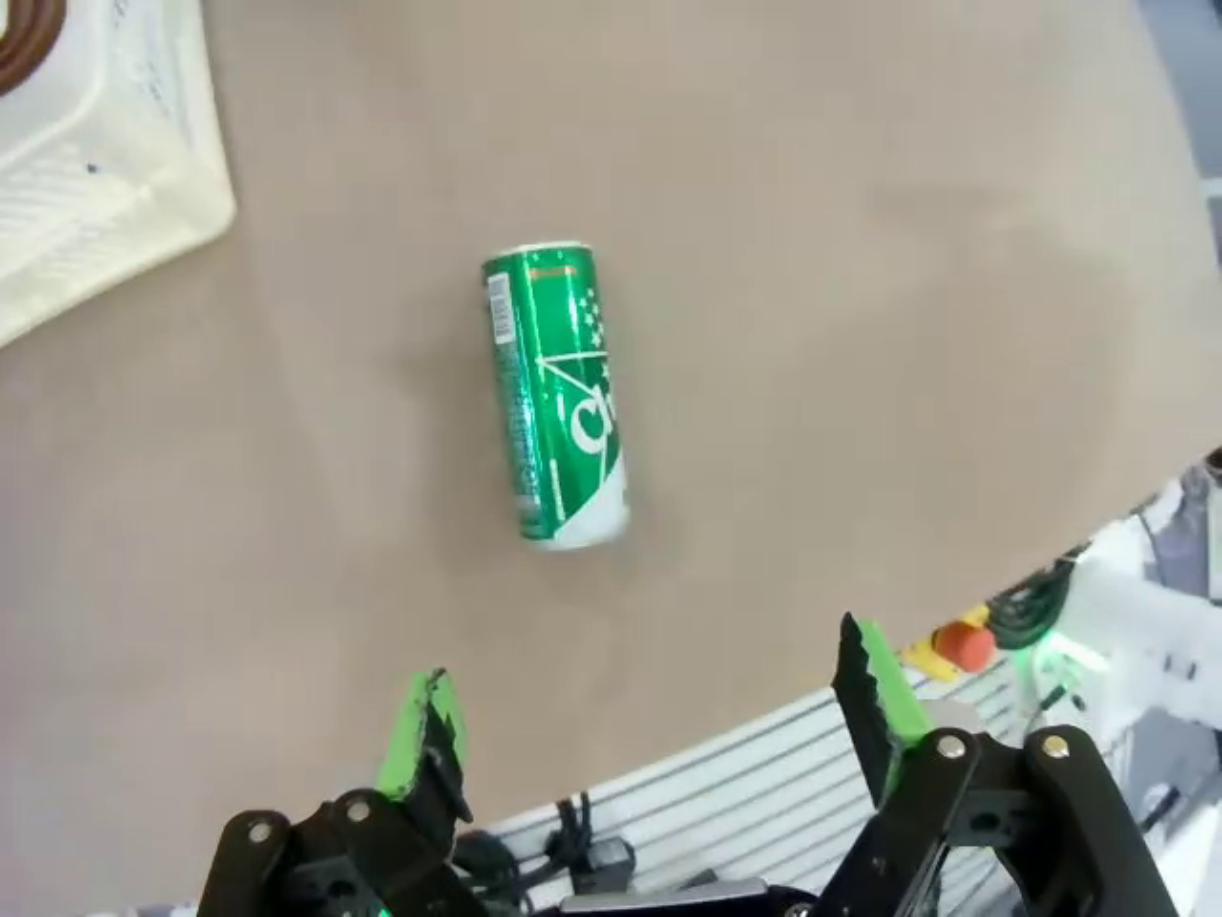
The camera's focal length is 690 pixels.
physical length of the green can at (556,392): 5 inches
grip width for the green can at (556,392): 2 inches
estimated depth of the Shopping basket at (96,172): 7 inches
